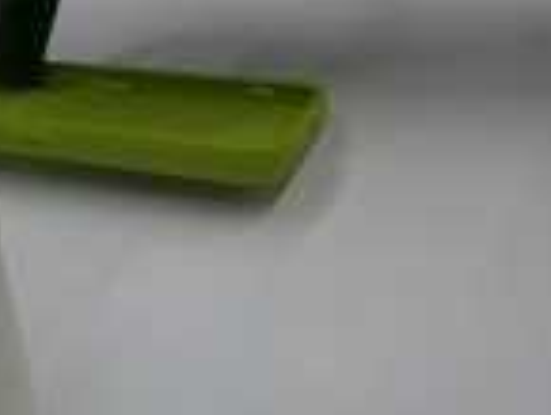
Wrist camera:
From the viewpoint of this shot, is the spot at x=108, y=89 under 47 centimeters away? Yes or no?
yes
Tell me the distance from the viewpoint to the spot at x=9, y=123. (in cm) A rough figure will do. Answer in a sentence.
The distance from the camera to the spot at x=9, y=123 is 30 centimeters.
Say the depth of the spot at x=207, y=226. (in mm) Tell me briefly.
The spot at x=207, y=226 sits 281 millimeters from the camera.
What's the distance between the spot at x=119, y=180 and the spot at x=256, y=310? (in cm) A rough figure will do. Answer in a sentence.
The segment joining the spot at x=119, y=180 and the spot at x=256, y=310 has a length of 9 centimeters.
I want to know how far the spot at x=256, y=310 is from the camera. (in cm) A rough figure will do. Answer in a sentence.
The distance between the lens and the spot at x=256, y=310 is 25 centimeters.
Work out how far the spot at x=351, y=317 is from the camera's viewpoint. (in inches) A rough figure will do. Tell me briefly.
The depth of the spot at x=351, y=317 is 10 inches.
